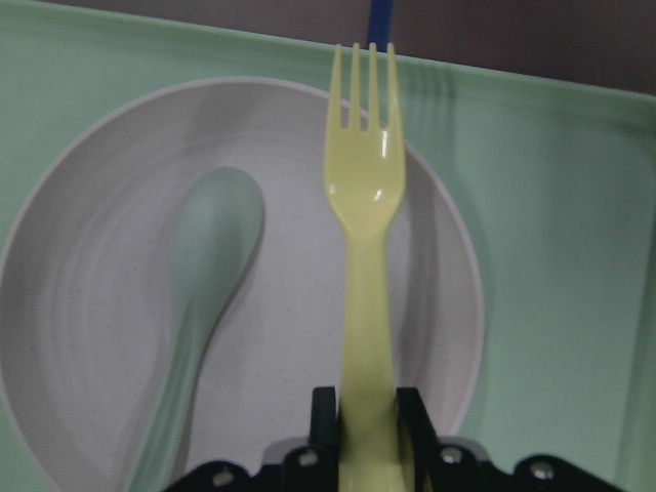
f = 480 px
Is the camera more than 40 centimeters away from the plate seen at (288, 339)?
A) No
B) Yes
A
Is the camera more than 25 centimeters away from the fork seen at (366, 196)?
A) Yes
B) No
B
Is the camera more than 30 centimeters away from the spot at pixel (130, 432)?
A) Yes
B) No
B
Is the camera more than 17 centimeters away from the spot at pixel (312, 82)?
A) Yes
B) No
A
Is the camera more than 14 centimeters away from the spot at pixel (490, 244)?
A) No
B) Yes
B
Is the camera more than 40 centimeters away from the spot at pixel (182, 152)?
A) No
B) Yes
A
